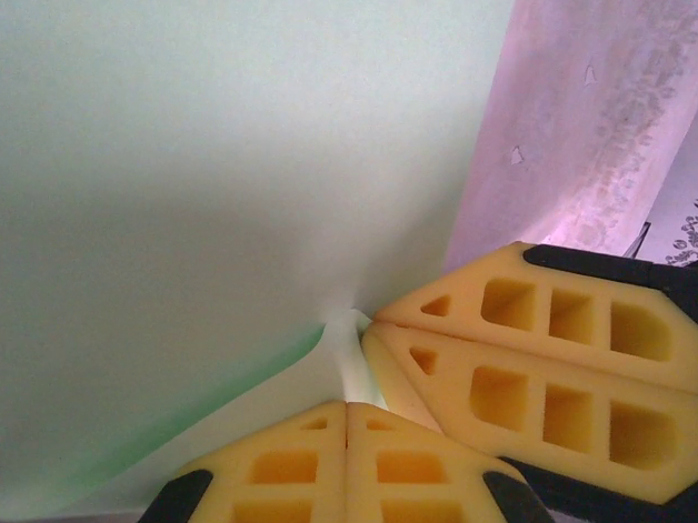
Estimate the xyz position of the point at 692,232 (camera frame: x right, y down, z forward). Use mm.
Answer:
(445, -37, 565)

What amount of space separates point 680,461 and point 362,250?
0.209 feet

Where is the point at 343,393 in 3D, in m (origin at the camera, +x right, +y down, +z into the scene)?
(-0.001, 0.028, 0.092)

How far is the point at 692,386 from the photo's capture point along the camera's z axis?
77 millimetres

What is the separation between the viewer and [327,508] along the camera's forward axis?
0.183 ft

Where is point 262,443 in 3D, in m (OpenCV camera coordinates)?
(-0.014, 0.031, 0.073)

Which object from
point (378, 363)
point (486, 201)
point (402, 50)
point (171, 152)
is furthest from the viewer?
point (486, 201)

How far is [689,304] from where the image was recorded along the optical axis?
84 mm

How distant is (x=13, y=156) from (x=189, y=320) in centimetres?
2.9

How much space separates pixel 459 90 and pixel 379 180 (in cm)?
2.6

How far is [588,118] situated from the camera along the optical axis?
6.87 inches

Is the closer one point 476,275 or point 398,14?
point 398,14

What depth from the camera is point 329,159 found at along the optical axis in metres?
0.069

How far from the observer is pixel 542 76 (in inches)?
4.86

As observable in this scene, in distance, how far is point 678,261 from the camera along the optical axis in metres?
0.589

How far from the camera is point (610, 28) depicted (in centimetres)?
15.1

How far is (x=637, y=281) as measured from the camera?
88mm

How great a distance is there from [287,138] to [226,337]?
31 mm

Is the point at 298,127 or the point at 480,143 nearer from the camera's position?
the point at 298,127

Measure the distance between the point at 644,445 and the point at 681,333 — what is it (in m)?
0.022

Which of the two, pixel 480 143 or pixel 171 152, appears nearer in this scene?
pixel 171 152

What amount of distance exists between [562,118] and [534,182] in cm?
2.3

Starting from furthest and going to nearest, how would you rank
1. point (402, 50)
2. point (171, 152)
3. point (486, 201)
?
1. point (486, 201)
2. point (402, 50)
3. point (171, 152)
